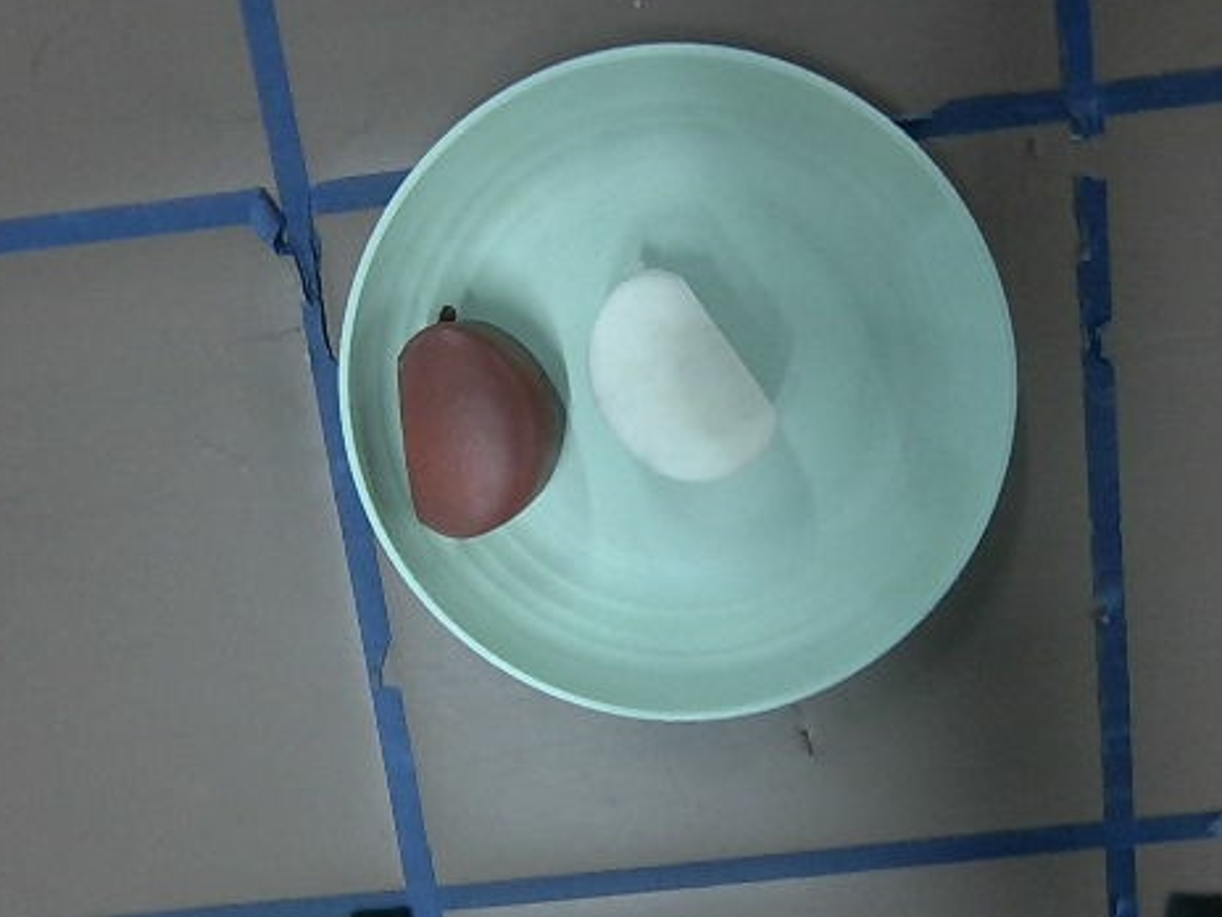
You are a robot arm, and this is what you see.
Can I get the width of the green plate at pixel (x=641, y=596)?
Best guess: 7.9 in.
